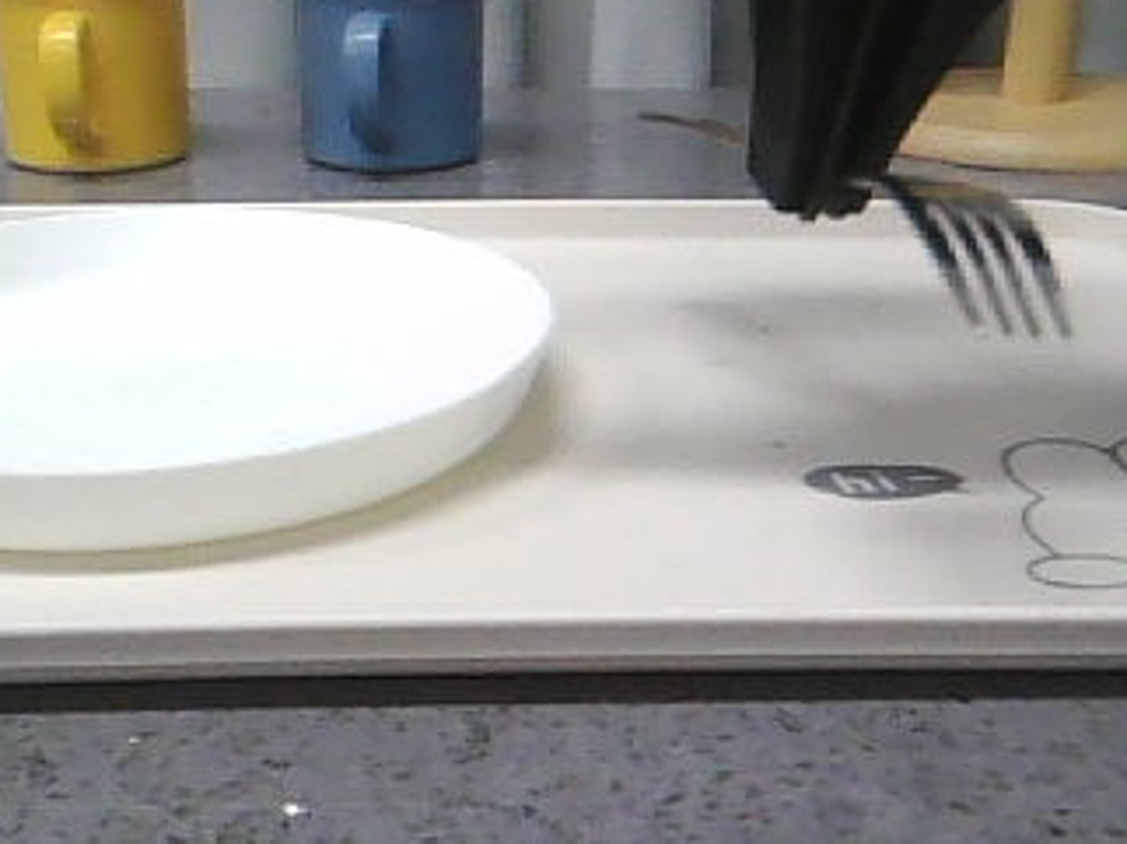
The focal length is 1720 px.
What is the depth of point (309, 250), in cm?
45.9
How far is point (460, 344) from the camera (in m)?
0.43
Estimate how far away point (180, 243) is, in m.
0.46
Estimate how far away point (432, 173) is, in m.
0.62
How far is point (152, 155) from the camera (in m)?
0.61
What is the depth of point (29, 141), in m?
0.61
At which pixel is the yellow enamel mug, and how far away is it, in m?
(85, 47), 0.586 m
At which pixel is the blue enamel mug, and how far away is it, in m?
(386, 40), 0.587 m
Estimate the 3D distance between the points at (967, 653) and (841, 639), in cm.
2.0
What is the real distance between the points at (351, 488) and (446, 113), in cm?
32.5
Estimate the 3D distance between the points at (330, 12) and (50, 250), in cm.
18.8
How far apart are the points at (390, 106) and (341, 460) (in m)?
0.32
